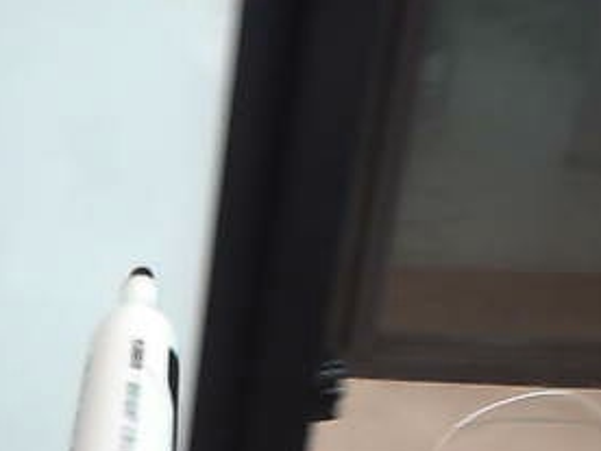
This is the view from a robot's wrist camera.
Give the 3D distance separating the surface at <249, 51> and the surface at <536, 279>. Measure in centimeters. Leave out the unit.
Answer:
208.8
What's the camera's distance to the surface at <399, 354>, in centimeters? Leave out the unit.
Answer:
224.0
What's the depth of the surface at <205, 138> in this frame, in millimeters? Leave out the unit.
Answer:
271
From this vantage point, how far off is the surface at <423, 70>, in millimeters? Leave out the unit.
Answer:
2014
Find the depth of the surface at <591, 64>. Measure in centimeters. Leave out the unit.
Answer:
210.8
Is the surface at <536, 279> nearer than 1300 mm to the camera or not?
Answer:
no
